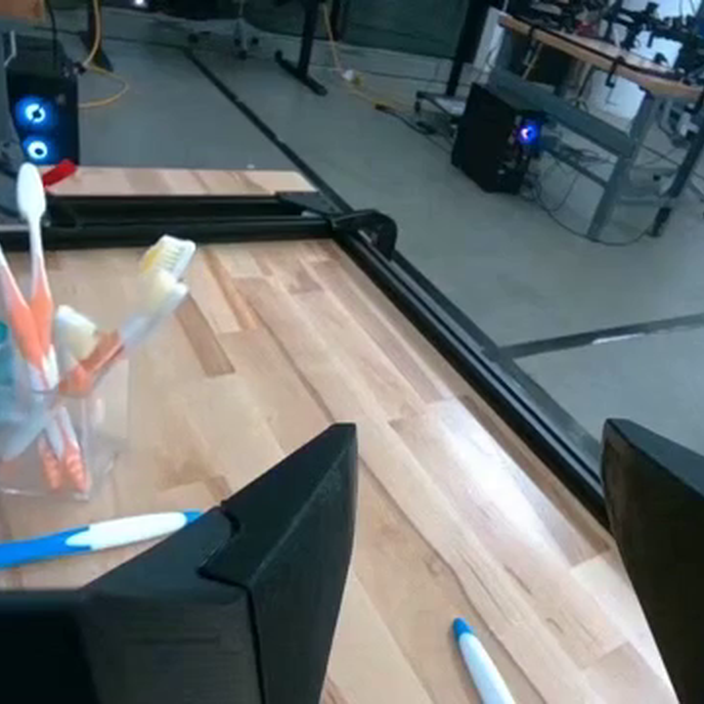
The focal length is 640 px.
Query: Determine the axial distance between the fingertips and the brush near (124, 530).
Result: Around 0.194 m.
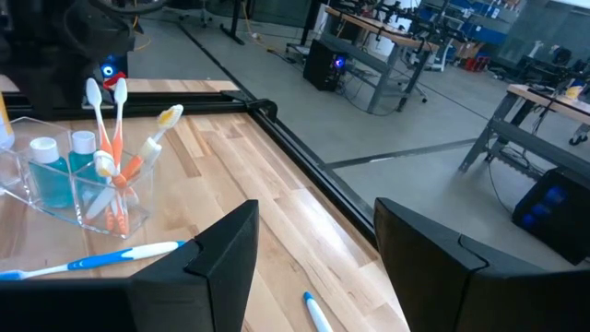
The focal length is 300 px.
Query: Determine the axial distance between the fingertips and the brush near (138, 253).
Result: Around 0.186 m.
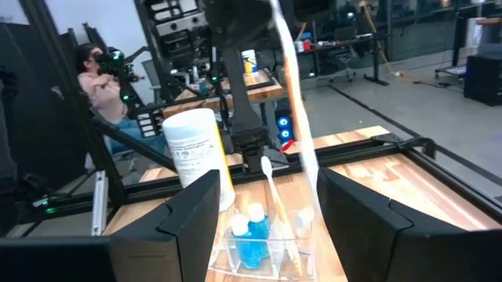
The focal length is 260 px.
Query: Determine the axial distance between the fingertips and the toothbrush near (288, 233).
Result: Around 0.213 m.
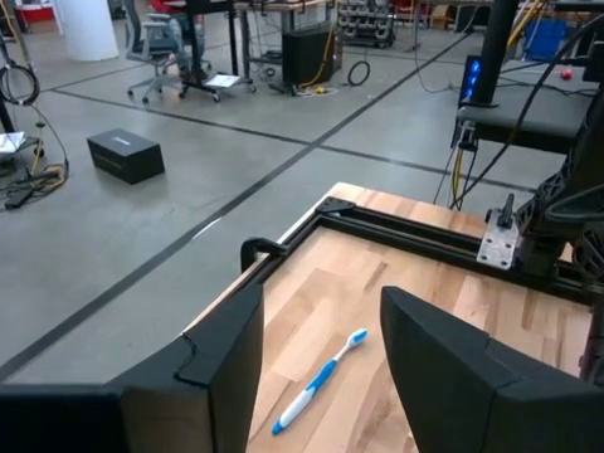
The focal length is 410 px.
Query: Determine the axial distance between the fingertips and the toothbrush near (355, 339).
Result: Around 0.356 m.
